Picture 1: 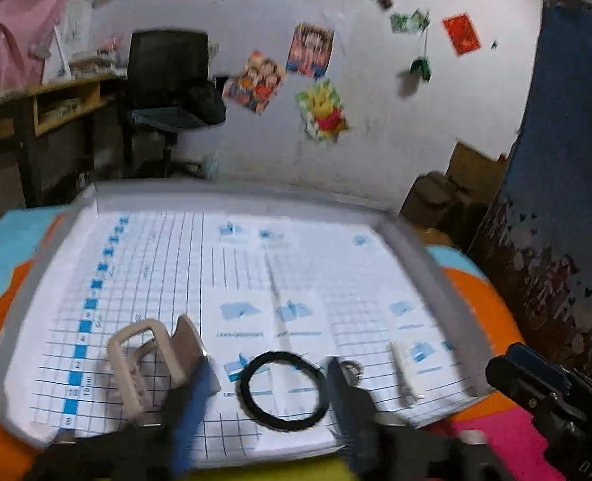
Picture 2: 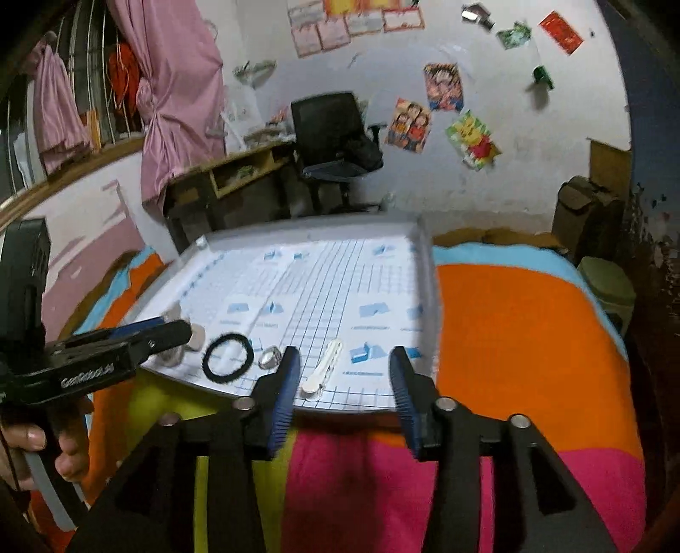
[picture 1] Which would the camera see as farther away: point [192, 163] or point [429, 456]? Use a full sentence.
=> From the camera's viewpoint, the farther of point [192, 163] and point [429, 456] is point [192, 163].
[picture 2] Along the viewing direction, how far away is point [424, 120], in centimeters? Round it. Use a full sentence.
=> Along the camera's viewing axis, point [424, 120] is 148 centimeters out.
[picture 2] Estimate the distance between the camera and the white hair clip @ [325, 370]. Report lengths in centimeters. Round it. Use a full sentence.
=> Along the camera's viewing axis, the white hair clip @ [325, 370] is 18 centimeters out.
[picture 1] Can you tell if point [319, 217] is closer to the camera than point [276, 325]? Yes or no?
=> no
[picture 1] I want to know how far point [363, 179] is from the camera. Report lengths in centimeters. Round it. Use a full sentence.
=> The estimated depth of point [363, 179] from the camera is 219 centimeters.
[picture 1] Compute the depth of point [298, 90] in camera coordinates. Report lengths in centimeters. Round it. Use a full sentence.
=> As far as I can tell, point [298, 90] is 174 centimeters from the camera.
